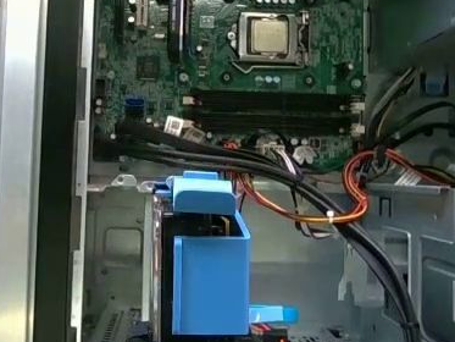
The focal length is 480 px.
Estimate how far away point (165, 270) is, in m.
0.127
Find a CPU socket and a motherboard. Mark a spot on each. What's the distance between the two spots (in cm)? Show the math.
CPU socket: at (270, 39), depth ~ 43.4 cm
Motherboard: at (232, 4), depth ~ 44.1 cm
Offset in the image plane ~ 4.7 cm
Depth offset = 44.1 - 43.4 = 0.7 cm
Straight-line distance = sqrt(offset in the image plane**2 + depth offset**2) = sqrt(4.7**2 + 0.7**2) = 4.8 cm
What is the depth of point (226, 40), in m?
0.439
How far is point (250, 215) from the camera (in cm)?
44.5
